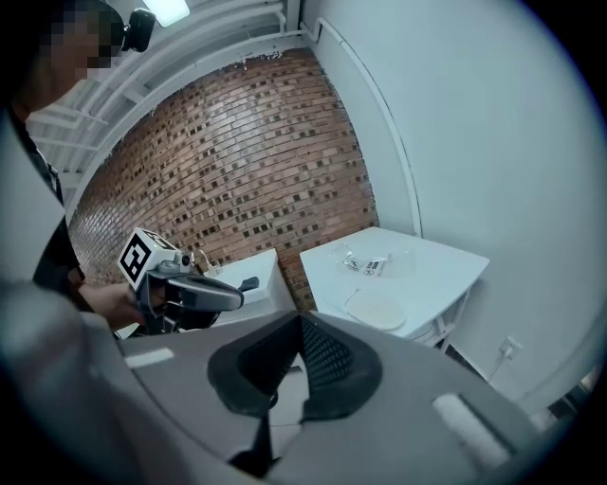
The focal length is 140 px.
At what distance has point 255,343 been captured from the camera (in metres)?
0.061

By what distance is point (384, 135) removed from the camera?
648 millimetres

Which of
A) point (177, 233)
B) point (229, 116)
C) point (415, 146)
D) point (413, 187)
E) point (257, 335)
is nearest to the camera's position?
point (257, 335)

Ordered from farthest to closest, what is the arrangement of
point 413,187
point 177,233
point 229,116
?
point 177,233 → point 229,116 → point 413,187

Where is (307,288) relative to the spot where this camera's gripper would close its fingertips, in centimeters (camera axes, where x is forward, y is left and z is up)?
(105.9, -5.2, -34.2)

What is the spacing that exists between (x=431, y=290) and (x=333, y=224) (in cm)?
79.8

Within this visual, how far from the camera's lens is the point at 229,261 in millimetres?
1050

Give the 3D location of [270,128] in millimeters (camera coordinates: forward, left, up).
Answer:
(852, 224, 803)

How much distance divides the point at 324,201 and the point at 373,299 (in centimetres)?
78.6

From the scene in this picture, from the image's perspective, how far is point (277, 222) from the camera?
1.016 metres

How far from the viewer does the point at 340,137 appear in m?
0.907

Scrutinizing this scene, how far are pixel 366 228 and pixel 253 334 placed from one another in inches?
44.21

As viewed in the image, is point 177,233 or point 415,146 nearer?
point 415,146

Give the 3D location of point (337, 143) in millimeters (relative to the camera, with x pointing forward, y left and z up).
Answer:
(917, -255, 718)

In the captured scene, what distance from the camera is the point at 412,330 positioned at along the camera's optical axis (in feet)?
0.811

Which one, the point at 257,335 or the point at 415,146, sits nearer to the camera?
the point at 257,335

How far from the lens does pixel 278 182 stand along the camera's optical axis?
3.120 ft

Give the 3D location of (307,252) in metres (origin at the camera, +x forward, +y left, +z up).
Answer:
(0.983, -0.037, -0.077)

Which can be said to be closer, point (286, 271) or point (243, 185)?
point (243, 185)

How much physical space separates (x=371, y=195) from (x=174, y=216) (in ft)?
5.187

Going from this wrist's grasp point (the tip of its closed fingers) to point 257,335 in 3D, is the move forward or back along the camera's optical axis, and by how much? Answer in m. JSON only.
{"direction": "back", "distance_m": 0.039}

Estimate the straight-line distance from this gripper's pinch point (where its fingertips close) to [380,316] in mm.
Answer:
322

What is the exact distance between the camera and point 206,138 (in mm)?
812

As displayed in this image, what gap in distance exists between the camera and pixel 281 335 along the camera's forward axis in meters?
0.083

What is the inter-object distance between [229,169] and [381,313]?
3.785ft

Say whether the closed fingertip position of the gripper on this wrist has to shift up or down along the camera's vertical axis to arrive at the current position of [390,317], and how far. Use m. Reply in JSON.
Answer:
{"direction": "down", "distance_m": 0.136}

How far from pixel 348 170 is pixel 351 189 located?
0.150m
